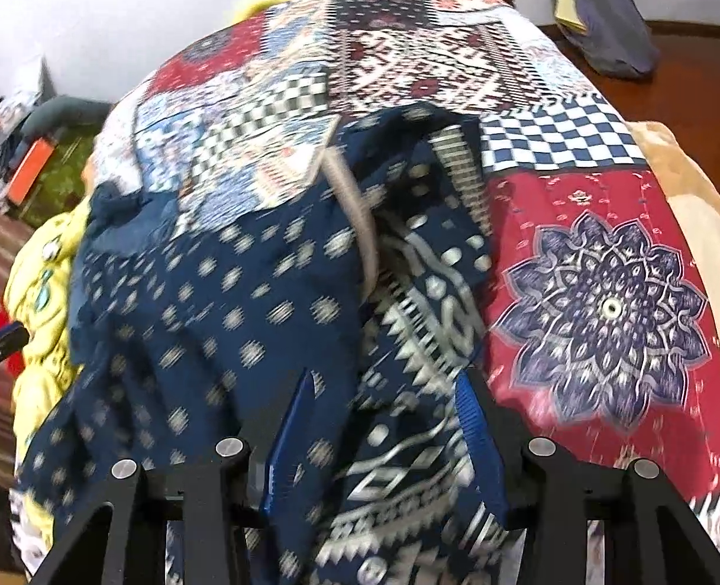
Q1. Locate a patchwork bed cover and estimate the distance from the camera (millimetres).
A1. column 599, row 304, 156 mm

Q2. Based on this photo, what's the distance between the spot at column 432, row 426 and the spot at column 648, row 128? I need it in millimetres. Number only.
A2. 288

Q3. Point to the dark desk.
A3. not in frame

